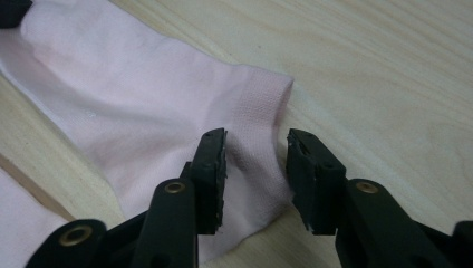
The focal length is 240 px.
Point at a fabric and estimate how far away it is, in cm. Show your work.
Pixel: (132, 92)
Edges: (114, 190), (176, 40)
Apparent size = √((176 - 114)² + (190 - 40)²) = 162 px
True size ≈ 8.3 cm
Depth = focal length × true size / apparent size = 240 × 8.3 / 162 = 12.3 cm
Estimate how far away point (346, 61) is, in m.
0.13
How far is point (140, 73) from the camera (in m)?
0.13
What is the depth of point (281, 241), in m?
0.10
